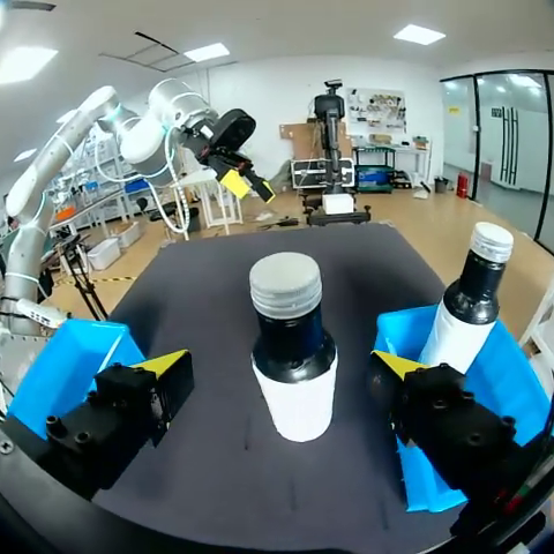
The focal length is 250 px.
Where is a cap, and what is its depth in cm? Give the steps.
Location: (285, 277)
Endpoints: (250, 289), (321, 282)
Span in the image = sqrt((321 - 250)^2 + (289 - 282)^2) = 71 px
Actual span ≈ 3.9 cm
Distance from the camera = focal length * actual span / span in the image = 250 * 3.9 / 71 = 13.7 cm
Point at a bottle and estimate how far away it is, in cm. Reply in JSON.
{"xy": [296, 354], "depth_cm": 14.5}
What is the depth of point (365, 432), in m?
0.214
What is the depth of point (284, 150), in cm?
382.9
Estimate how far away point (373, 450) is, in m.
0.194
